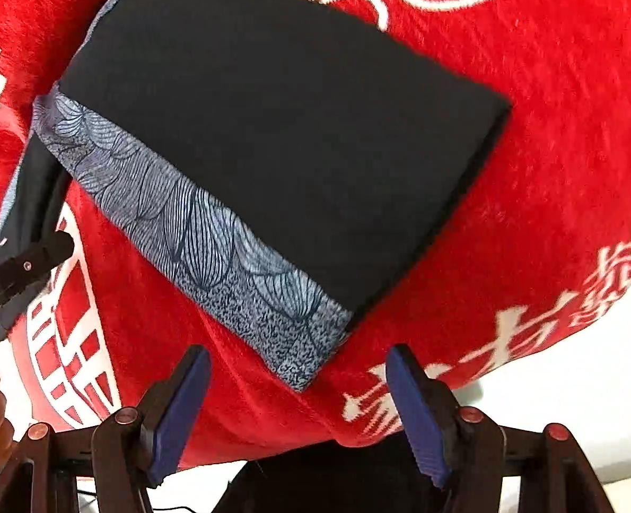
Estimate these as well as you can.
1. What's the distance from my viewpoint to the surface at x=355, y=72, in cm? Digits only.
11.0
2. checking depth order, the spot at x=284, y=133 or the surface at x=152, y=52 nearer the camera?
spot at x=284, y=133
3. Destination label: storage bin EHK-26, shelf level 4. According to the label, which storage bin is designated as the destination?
The designated storage bin is EHK-26.
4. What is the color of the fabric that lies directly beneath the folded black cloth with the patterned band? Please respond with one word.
Red
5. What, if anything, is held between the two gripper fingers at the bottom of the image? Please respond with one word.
Nothing
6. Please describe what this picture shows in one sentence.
The picture shows a black cloth with a grey-blue patterned band resting on a plush textile with white markings, with two gripper fingers visible at the lower edge.
